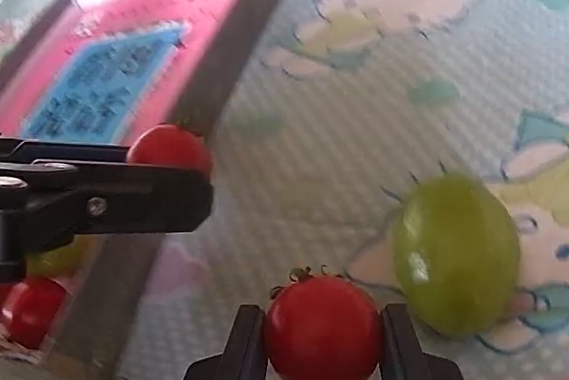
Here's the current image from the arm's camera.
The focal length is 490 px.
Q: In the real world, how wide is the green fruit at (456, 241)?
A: 0.041 meters
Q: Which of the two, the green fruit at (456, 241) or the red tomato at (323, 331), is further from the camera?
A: the green fruit
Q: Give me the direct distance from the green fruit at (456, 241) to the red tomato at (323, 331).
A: 0.058 meters
